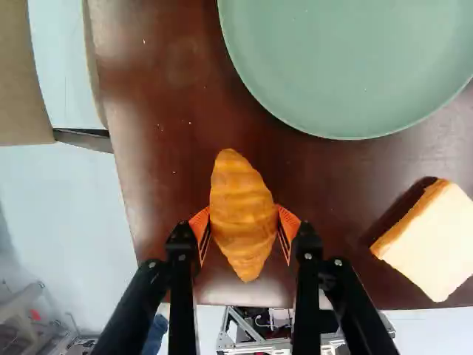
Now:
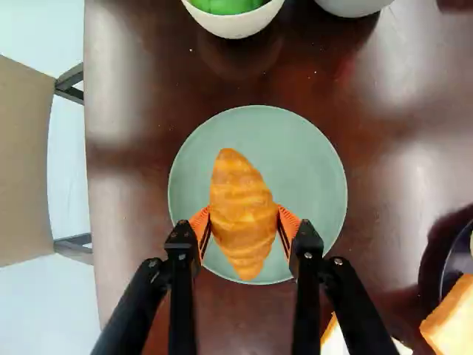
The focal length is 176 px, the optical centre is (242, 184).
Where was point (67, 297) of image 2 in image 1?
[81, 213]
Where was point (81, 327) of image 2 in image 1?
[98, 239]
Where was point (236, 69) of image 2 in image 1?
out of view
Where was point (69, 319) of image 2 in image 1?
[85, 232]
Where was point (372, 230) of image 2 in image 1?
out of view
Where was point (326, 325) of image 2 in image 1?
[413, 203]
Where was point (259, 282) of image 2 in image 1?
[348, 136]
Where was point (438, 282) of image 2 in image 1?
out of view
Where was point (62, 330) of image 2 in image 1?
[80, 242]
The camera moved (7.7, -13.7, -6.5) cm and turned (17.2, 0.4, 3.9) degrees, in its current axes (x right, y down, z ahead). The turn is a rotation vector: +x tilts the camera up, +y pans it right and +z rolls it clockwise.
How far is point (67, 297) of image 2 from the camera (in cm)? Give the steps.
Match in image 1: (81, 213)
Lens distortion: too large to triangulate
Depth: about 107.5 cm
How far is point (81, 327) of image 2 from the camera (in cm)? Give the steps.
Match in image 1: (98, 239)
Lens distortion: too large to triangulate
Depth: about 106.1 cm
